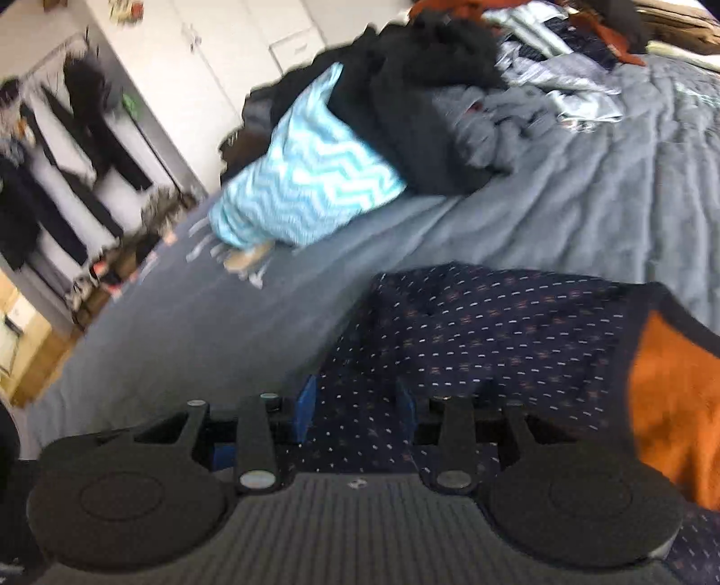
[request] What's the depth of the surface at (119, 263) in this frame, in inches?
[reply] 60.2 inches.
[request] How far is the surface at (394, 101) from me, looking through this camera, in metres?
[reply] 0.211 metres.
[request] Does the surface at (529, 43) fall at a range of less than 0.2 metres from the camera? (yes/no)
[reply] No.
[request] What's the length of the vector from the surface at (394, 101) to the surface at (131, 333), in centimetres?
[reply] 38.9 centimetres.
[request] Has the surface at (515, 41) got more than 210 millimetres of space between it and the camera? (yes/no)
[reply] Yes.
